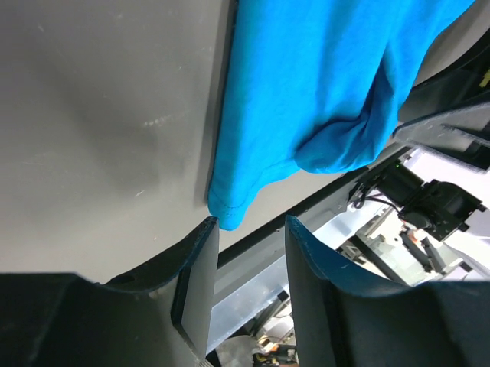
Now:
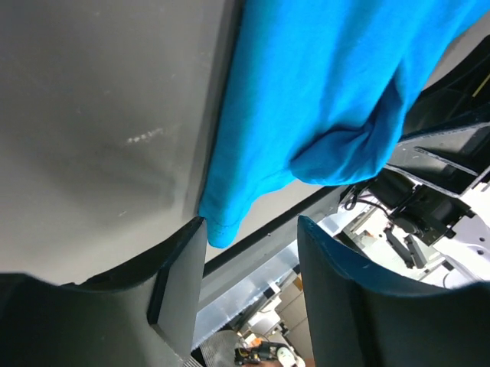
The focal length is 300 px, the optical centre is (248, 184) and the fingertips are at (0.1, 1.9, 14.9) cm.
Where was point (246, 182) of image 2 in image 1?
[249, 164]
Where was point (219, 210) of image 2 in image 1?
[226, 192]
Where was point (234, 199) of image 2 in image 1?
[239, 181]
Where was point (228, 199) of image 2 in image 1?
[233, 181]
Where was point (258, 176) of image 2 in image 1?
[262, 164]
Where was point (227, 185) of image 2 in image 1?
[232, 166]
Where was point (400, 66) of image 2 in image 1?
[386, 57]
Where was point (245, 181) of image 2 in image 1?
[248, 163]
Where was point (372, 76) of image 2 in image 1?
[360, 67]
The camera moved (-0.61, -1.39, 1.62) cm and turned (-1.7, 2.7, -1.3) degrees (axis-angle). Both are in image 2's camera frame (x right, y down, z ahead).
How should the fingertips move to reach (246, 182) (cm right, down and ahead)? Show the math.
Same point in image 1: (249, 164)
Lens distortion: small
Without the rotation = (249, 164) rotated by (1.7, -2.7, 1.3) degrees = (235, 155)
Disparity in y = 155 - 182 = -27 px
Pixels from centre = 155 - 184 = -29 px
Depth = (focal length · move down - pixels from centre · move ahead) / disparity = (300 · (-1.39) - (-29) · 1.62) / (-27) = (-417 - (-46.98)) / (-27) = -370.02 / (-27) = 13.7 cm
Right of the camera = (x - centre x) · depth / focal length = (246 - 248) · 13.7 / 300 = -0.1 cm
Down from the camera = (y - centre y) · depth / focal length = (182 - 184) · 13.7 / 300 = -0.1 cm
From the fingertips = (right, down, depth) - fingertips = (-0.1, -0.1, 13.7) - (0.1, 1.9, 14.9) = (-0.2, -2.0, -1.2) cm
Would the fingertips close on that exact spot? no
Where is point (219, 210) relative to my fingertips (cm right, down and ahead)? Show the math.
Same point in image 1: (226, 192)
Lens distortion: small
Without the rotation = (226, 192) rotated by (1.7, -2.7, 1.3) degrees = (212, 182)
Disparity in y = 182 - 210 = -28 px
Pixels from centre = 182 - 184 = -2 px
Depth = (focal length · move down - pixels from centre · move ahead) / disparity = (300 · (-1.39) - (-2) · 1.62) / (-28) = (-417 - (-3.24)) / (-28) = -413.76 / (-28) = 14.8 cm
Right of the camera = (x - centre x) · depth / focal length = (219 - 248) · 14.8 / 300 = -1.4 cm
Down from the camera = (y - centre y) · depth / focal length = (210 - 184) · 14.8 / 300 = 1.3 cm
From the fingertips = (right, down, depth) - fingertips = (-1.4, 1.3, 14.8) - (0.1, 1.9, 14.9) = (-1.5, -0.6, -0.1) cm
Would the fingertips close on that exact spot? yes
